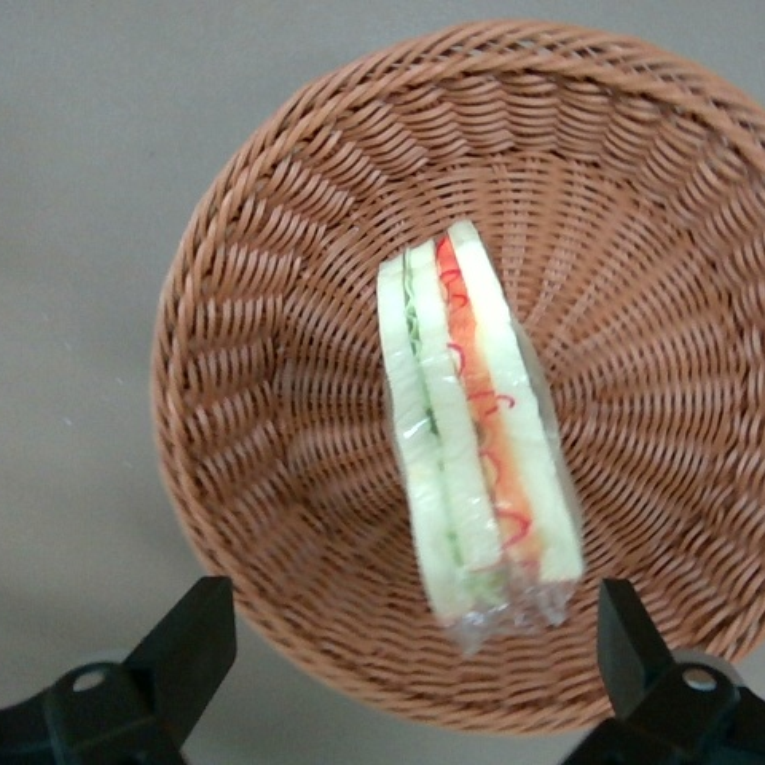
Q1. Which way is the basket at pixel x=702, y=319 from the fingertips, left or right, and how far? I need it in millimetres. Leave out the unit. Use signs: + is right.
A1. +119

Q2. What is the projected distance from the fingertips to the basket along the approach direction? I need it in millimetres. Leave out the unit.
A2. 126

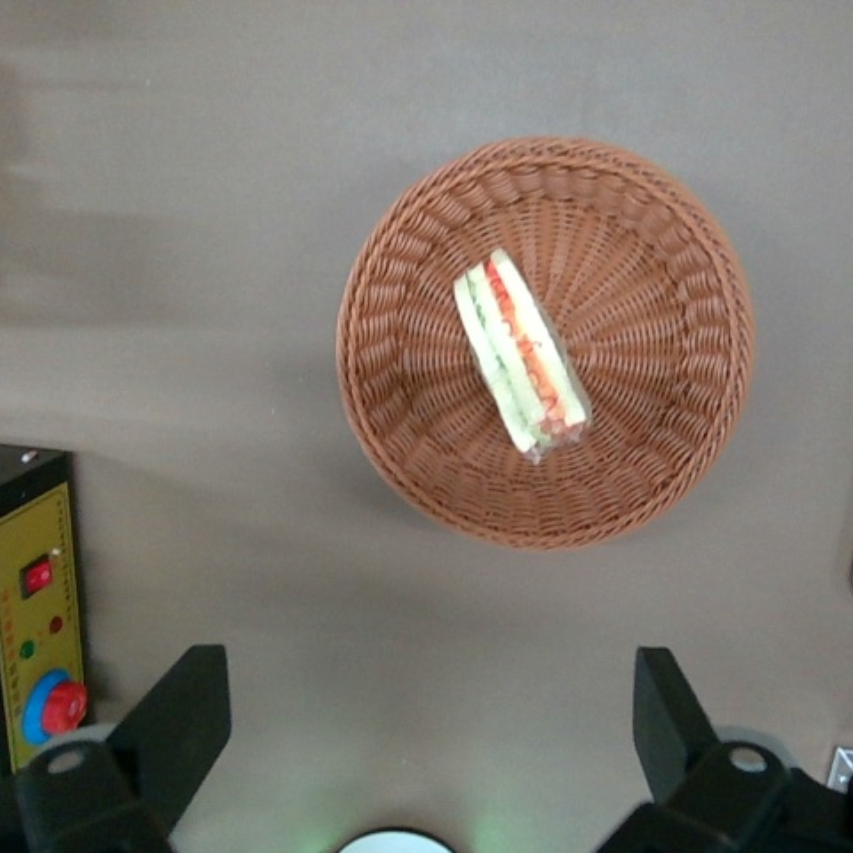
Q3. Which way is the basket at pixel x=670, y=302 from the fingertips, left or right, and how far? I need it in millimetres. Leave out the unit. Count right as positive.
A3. +151

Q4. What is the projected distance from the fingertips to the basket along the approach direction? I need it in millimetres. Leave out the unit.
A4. 371

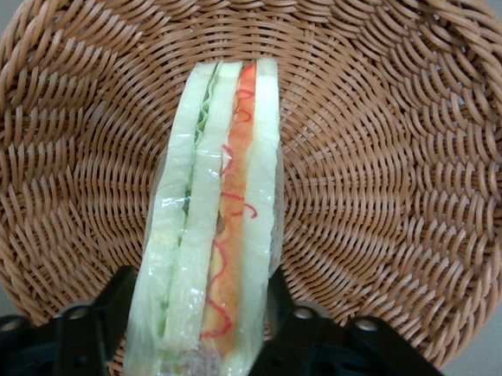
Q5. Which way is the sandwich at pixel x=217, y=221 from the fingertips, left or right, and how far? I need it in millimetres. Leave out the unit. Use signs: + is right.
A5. +8

